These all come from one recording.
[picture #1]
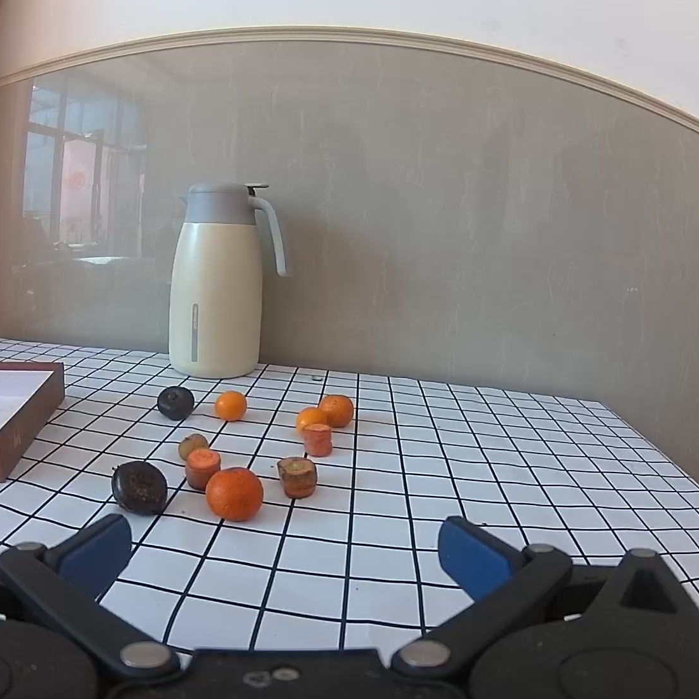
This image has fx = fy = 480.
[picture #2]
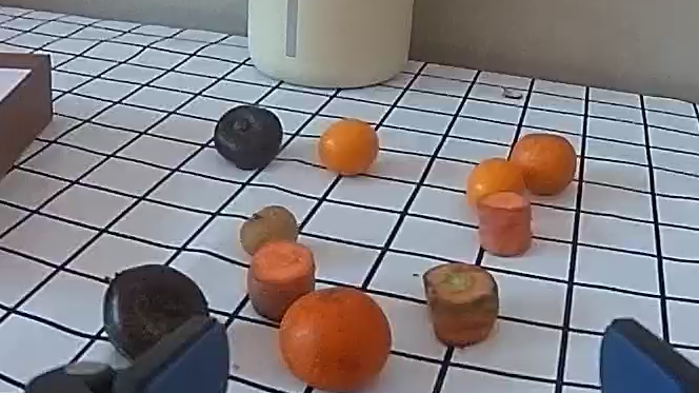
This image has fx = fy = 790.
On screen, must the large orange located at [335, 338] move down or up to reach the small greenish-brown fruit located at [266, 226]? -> Up
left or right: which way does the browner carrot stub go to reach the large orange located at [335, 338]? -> Left
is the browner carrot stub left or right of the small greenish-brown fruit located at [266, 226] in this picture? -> Right
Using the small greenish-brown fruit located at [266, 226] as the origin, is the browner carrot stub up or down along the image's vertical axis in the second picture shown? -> Down
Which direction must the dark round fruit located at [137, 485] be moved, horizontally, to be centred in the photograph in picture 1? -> Right
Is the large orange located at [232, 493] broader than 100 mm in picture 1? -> No
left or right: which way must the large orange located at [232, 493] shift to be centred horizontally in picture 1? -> Right
